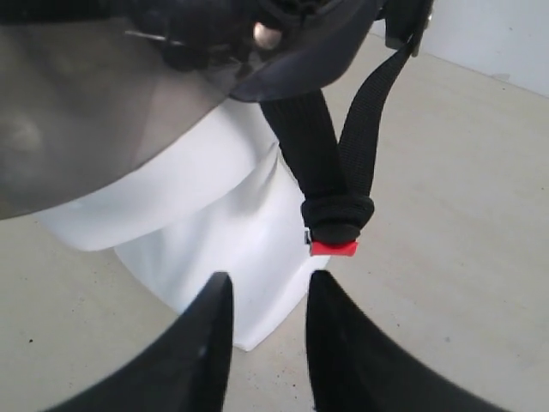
Relative to where the gripper currently aims, the chin straps @ (318, 146) lies 19 millimeters right and 30 millimeters up.
Only counting the approach direction, the chin straps @ (318, 146) is forward of the fingertip plane by 57 millimeters.
